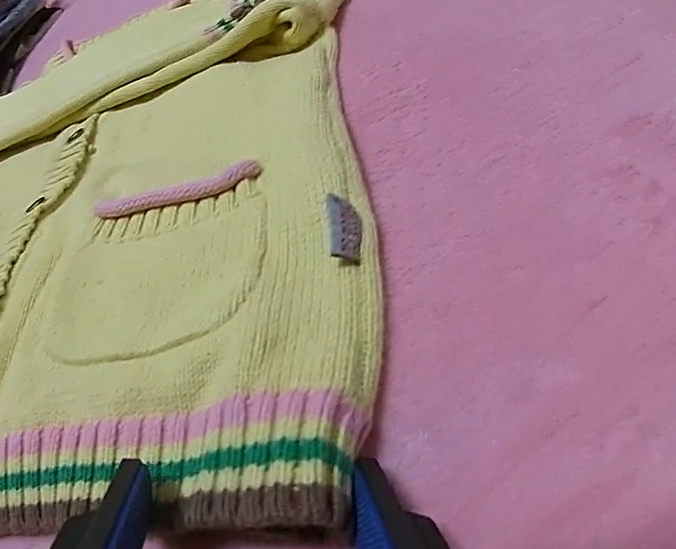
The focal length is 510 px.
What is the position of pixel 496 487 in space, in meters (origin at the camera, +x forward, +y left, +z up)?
(0.106, -0.039, -0.048)

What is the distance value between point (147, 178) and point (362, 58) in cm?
11.6

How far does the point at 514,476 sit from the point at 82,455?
0.12 m

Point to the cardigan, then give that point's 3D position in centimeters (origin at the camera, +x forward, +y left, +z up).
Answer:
(162, 232), at (17.4, 6.3, 1.6)

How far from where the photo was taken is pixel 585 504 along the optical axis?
98 mm

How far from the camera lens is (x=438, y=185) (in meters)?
0.17

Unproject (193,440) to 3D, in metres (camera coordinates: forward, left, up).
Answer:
(0.116, 0.036, -0.041)

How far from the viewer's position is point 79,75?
30.8cm

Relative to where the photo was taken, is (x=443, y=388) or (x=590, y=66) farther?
(x=590, y=66)

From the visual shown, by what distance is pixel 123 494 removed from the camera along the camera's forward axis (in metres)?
0.09

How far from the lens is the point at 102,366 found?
0.461 feet

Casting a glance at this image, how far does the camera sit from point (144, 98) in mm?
271

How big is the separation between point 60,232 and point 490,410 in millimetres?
191

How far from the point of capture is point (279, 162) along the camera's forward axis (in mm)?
184

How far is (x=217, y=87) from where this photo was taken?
24.3 centimetres

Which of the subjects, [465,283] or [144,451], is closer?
[144,451]

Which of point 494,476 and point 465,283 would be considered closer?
point 494,476

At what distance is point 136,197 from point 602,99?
0.620ft
